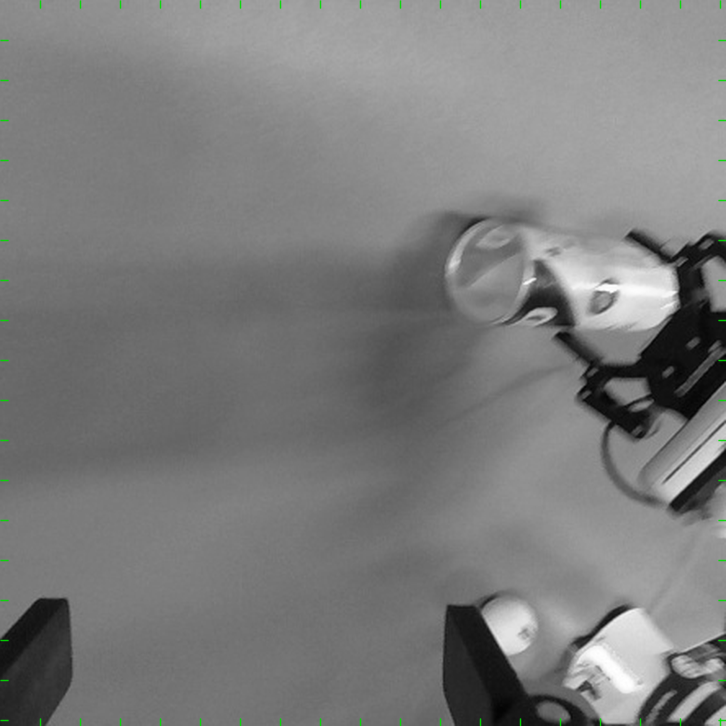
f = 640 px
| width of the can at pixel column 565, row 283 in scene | 7 centimeters |
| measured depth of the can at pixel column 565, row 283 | 46 centimeters |
